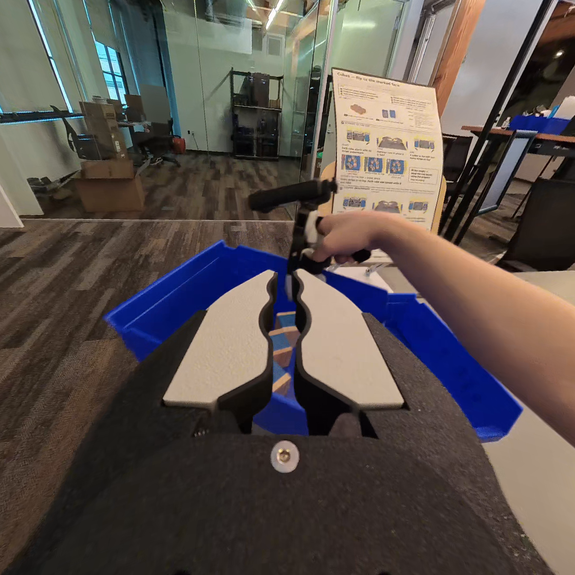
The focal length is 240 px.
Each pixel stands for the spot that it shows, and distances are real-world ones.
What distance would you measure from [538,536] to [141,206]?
3616 mm

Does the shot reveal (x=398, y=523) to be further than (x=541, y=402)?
No

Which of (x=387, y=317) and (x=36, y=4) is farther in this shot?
(x=36, y=4)

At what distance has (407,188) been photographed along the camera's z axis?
0.597 m

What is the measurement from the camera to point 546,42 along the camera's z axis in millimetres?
4355

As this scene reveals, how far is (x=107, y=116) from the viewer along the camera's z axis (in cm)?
392.0

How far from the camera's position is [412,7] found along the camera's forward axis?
299.7 cm

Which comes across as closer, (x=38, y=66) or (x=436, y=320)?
(x=436, y=320)

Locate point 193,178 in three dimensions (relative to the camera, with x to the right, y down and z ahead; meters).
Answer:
(-1.720, -1.995, 4.421)

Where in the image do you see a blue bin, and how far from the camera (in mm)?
(174, 298), 339 mm

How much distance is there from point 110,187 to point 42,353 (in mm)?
2205

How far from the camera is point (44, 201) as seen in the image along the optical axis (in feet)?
9.375

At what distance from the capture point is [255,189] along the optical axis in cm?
413.9

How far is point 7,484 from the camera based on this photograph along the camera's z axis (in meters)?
0.847

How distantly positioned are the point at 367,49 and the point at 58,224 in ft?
15.101

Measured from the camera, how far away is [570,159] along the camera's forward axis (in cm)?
242.1

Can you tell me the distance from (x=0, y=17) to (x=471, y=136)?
5766 millimetres

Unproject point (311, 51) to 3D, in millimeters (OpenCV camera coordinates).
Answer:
(384, -3764, 3841)
